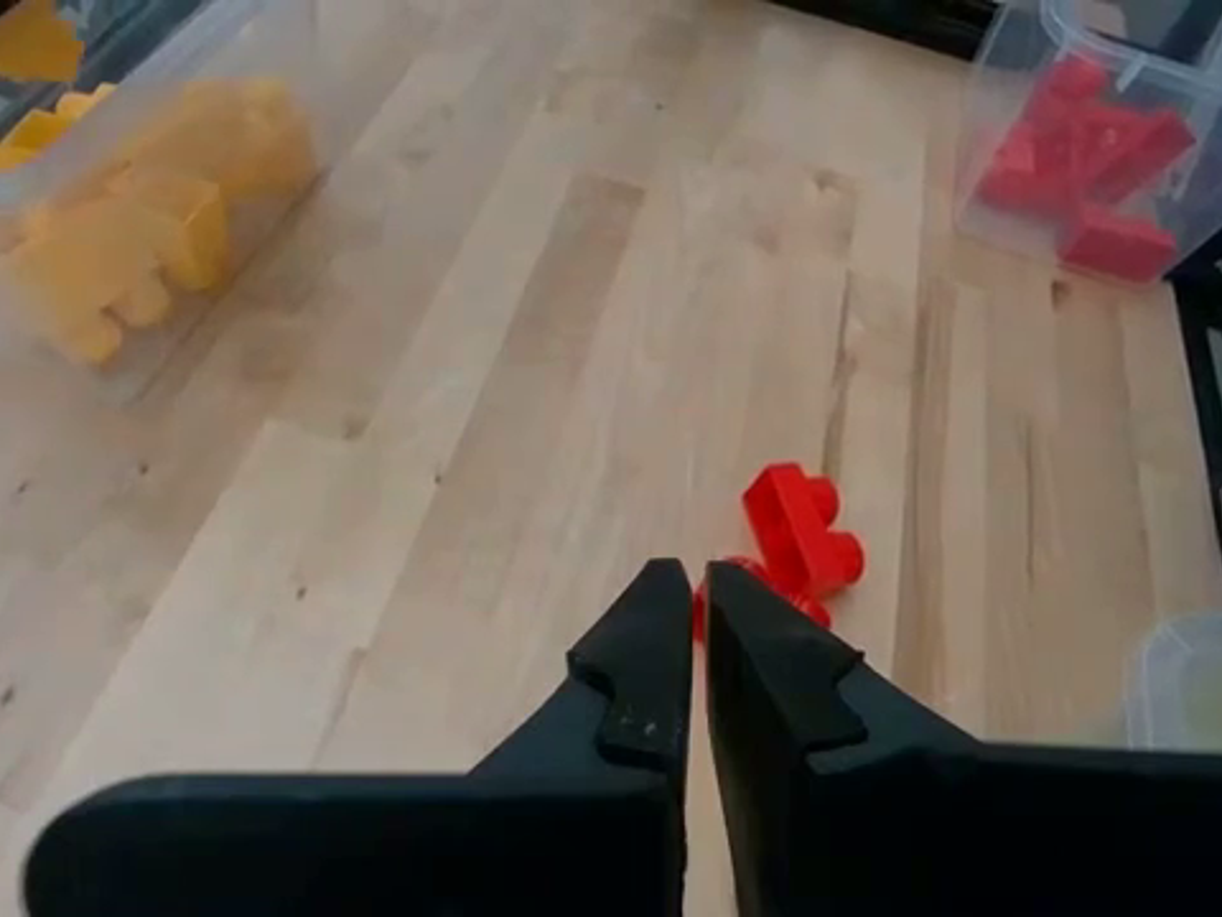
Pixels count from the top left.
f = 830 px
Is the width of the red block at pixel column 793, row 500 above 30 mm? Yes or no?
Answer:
yes
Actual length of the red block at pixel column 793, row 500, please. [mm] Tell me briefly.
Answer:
Maybe 66 mm.
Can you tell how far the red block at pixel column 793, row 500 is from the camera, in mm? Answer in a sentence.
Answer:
The camera is 400 mm from the red block at pixel column 793, row 500.
